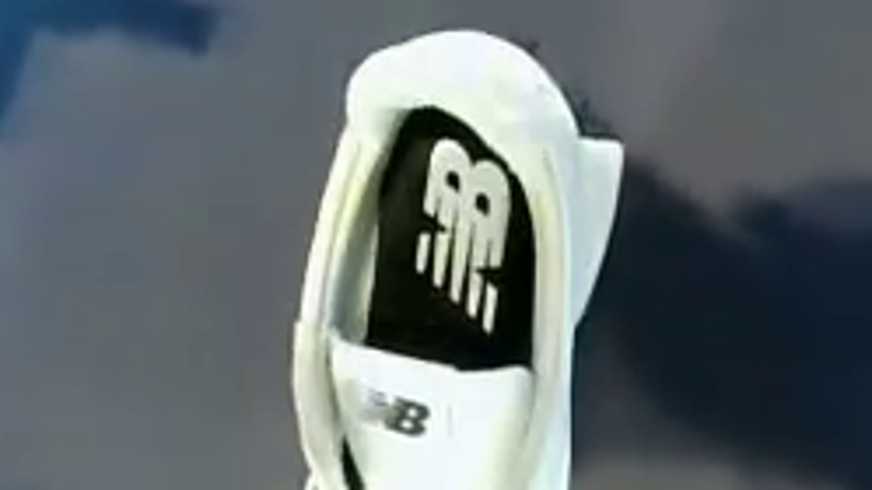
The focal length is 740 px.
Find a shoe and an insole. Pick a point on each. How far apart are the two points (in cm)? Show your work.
Shoe: pixel (467, 194), depth ≈ 24.4 cm
Insole: pixel (453, 271), depth ≈ 24.7 cm
Gap in the image plane ≈ 2.6 cm
Depth gap = 24.7 − 24.4 = 0.3 cm
Total distance = √(gap in the image plane² + depth gap²) = √(2.6² + 0.3²) = 2.6 cm
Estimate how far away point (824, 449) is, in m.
0.276
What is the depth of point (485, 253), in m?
0.245
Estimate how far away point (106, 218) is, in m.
0.300
